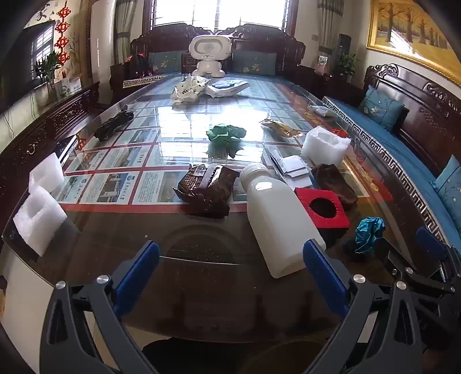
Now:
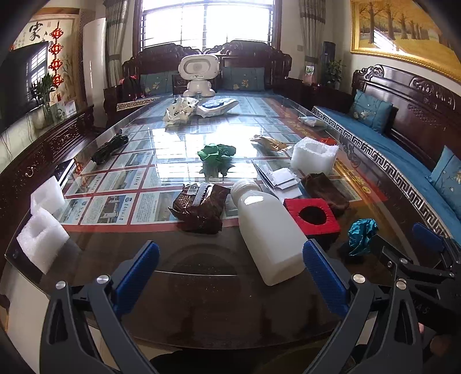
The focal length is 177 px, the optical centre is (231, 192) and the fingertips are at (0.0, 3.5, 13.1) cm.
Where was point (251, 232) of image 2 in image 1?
[260, 219]
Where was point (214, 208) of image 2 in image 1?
[222, 191]
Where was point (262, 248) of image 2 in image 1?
[271, 237]
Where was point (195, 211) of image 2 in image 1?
[202, 194]
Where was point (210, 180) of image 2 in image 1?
[217, 161]
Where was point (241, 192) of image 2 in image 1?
[252, 177]
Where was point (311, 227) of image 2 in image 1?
[321, 220]
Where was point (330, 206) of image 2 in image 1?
[339, 199]
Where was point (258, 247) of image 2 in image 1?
[266, 236]
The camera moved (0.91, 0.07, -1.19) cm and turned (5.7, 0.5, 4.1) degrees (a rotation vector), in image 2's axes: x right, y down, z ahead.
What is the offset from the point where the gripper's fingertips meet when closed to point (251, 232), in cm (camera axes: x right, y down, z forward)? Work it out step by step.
Same point in image 1: (260, 219)
Lens distortion: small
With the camera's turn undone = (260, 219) rotated by (-5.7, -0.5, -4.1) degrees = (262, 235)
Parallax in x = 262 - 251 = 11 px
Pixels from centre = 262 - 231 = 31 px
Depth = (focal length × move right - pixels from centre × move ahead) / parallax = (177 × 0.91 - 31 × (-1.19)) / 11 = (161.07 - (-36.89)) / 11 = 197.96 / 11 = 18.0 cm
Right of the camera = (x - centre x) × depth / focal length = (251 - 231) × 18.0 / 177 = 2.0 cm
Down from the camera = (y - centre y) × depth / focal length = (232 - 192) × 18.0 / 177 = 4.1 cm
Offset = (right, down, depth) - fingertips = (2.0, 4.1, 18.0) - (0.0, 3.5, 13.1) = (2.0, 0.6, 4.9) cm
Between the fingers? no
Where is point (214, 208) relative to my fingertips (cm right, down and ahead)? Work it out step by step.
Same point in image 1: (222, 191)
Lens distortion: small
With the camera's turn undone = (222, 191) rotated by (-5.7, -0.5, -4.1) degrees = (221, 209)
Parallax in x = 221 - 214 = 7 px, too small to triangulate
Depth ≈ 22.3 cm
Right of the camera = (x - centre x) × depth / focal length = (214 - 231) × 22.3 / 177 = -2.1 cm
Down from the camera = (y - centre y) × depth / focal length = (208 - 192) × 22.3 / 177 = 2.0 cm
Offset = (right, down, depth) - fingertips = (-2.1, 2.0, 22.3) - (0.0, 3.5, 13.1) = (-2.1, -1.5, 9.2) cm
Between the fingers? no
